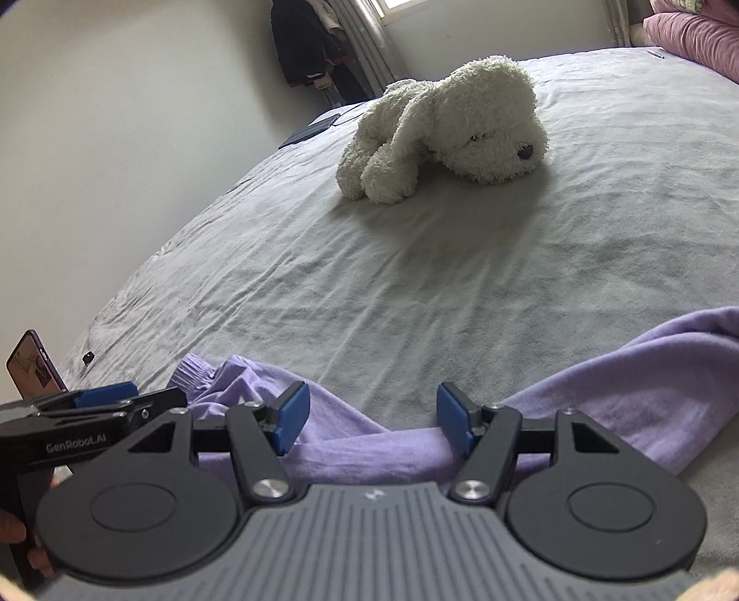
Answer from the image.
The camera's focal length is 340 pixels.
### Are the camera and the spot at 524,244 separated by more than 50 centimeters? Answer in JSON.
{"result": false}

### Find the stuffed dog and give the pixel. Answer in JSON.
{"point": [443, 124]}

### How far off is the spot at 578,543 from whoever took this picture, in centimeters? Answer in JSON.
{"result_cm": 3.8}

